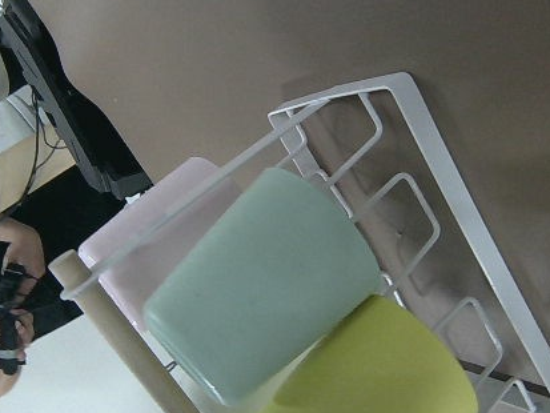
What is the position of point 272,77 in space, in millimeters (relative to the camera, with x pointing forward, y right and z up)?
(395, -2, 82)

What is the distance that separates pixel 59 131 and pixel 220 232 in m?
0.657

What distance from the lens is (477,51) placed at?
25.4cm

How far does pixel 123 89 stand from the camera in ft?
2.063

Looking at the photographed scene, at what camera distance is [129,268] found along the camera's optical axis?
313mm

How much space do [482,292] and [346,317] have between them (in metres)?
0.116

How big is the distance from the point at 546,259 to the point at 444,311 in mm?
117

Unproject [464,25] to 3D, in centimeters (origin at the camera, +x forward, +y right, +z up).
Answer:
(25.1, 7.8, 7.5)

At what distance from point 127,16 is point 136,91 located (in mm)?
103

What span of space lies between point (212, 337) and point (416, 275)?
20.5 cm

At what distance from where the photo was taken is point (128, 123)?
68.6 cm

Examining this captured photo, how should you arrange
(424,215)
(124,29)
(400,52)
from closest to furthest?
(400,52) → (424,215) → (124,29)

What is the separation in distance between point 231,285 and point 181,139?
0.366 meters

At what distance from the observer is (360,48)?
12.23 inches

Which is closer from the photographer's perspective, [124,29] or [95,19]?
[124,29]

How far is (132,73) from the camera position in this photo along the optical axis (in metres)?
0.583

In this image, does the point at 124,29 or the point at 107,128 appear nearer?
the point at 124,29

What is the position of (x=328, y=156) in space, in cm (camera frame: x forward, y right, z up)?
(40.1, 3.5, 3.3)

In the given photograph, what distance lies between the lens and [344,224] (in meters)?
0.250

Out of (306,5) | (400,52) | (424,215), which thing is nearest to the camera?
(400,52)

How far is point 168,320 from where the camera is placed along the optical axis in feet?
0.796

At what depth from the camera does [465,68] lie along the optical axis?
265 millimetres
